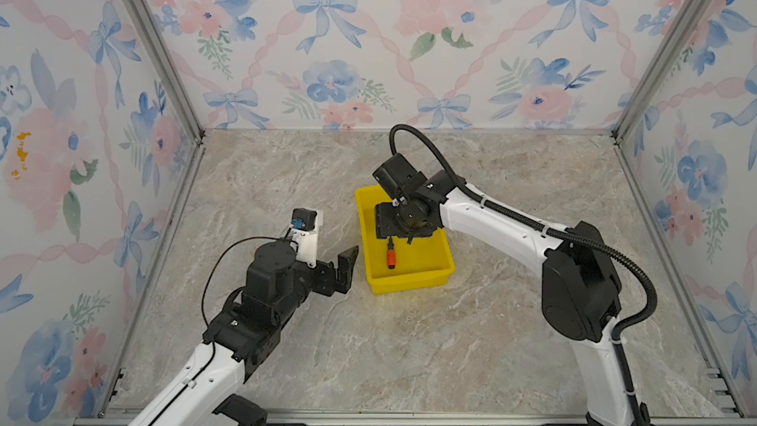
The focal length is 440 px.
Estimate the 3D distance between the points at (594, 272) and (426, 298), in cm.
42.2
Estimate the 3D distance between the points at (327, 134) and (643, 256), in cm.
82.4
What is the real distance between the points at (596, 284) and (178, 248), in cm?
85.5
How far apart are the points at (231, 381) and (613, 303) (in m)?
0.489
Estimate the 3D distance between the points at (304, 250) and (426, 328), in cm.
33.9
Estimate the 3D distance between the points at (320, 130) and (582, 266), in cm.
82.8
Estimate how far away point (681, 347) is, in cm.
86.6
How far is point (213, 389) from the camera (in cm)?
51.8
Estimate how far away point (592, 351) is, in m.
0.572
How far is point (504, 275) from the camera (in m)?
0.960
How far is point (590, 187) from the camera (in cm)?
111.1
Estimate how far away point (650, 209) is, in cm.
112.4
